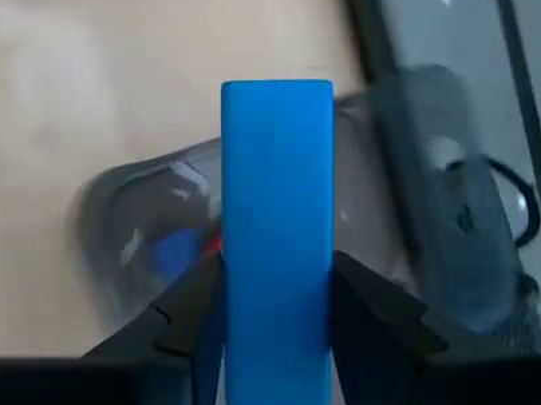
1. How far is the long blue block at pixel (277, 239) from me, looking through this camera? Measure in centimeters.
In this image, the depth of the long blue block at pixel (277, 239) is roughly 9.1 cm.
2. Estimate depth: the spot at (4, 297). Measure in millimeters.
Along the camera's viewing axis, the spot at (4, 297) is 219 mm out.
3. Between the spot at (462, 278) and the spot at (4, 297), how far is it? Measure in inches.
A string stretched from the spot at (4, 297) to the spot at (462, 278) would measure 10.3 in.
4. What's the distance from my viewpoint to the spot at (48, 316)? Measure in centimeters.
The distance from the camera to the spot at (48, 316) is 22.8 cm.
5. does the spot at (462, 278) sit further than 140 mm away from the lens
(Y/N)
Y
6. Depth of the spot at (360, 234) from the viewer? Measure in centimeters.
Measured from the camera, the spot at (360, 234) is 29.5 cm away.
